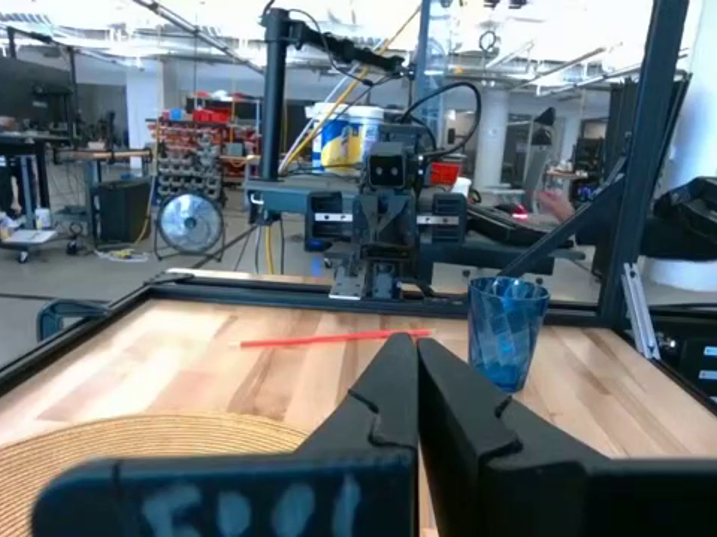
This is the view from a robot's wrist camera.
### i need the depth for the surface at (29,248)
~10.6 feet

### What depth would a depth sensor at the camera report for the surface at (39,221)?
~11.3 feet

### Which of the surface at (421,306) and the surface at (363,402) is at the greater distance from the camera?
the surface at (421,306)

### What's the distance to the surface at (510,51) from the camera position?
~12.1 feet

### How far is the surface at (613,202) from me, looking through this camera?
~2.0 feet

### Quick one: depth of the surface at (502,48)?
~12.1 feet

